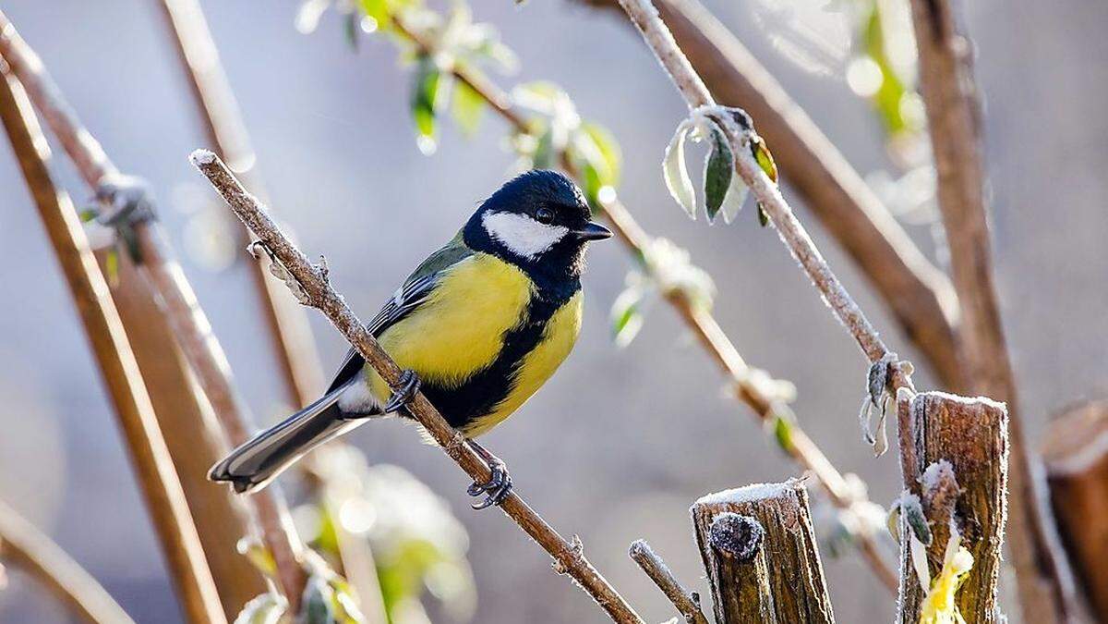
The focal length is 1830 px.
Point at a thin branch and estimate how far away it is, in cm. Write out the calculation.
Location: (691, 316)
Endpoints: (398, 19), (894, 592)
Size in pixels = √((894 - 398)² + (592 - 19)²) = 758 px
Real size ≈ 26.5 cm
Depth = focal length · real size / size in pixels = 1830 · 26.5 / 758 = 64.0 cm
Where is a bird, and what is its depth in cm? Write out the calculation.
Location: (458, 333)
Endpoints: (234, 490), (591, 216)
Size in pixels = √((591 - 234)² + (490 - 216)²) = 450 px
Real size ≈ 15.6 cm
Depth = focal length · real size / size in pixels = 1830 · 15.6 / 450 = 63.4 cm
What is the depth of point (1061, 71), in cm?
82.6
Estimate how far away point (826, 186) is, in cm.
69.8
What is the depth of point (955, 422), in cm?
45.6
